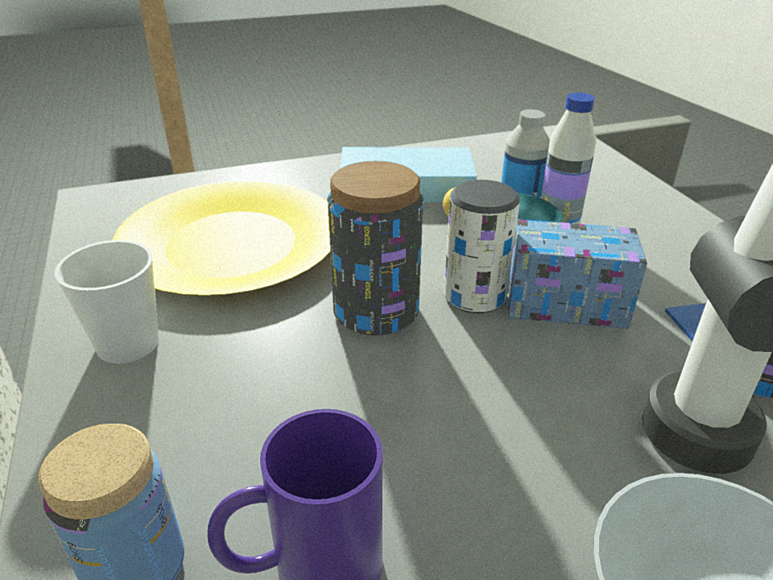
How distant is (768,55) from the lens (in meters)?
2.82

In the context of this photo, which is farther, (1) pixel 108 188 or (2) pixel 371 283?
(1) pixel 108 188

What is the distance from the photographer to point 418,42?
13.554 feet

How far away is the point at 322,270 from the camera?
2.395 feet

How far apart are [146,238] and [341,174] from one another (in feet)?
0.99

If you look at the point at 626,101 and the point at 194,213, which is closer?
the point at 194,213

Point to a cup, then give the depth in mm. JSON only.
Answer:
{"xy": [117, 306], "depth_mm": 557}

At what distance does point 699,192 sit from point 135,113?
2482 mm

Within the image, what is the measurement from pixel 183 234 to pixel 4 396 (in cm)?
44.6

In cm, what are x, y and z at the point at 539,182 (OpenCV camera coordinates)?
(19.4, -13.7, 82.7)

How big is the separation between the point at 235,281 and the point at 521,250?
301 mm

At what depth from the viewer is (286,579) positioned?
1.324 ft

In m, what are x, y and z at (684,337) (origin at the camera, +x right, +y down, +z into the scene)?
(0.291, 0.047, 0.634)

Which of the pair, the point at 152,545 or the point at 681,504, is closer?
the point at 152,545

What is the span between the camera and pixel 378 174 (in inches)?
23.11

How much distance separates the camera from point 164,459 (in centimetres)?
51.0

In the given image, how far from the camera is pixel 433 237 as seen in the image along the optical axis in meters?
0.79

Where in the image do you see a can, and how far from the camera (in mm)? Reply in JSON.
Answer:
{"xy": [480, 245], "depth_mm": 614}

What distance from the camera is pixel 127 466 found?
1.213ft
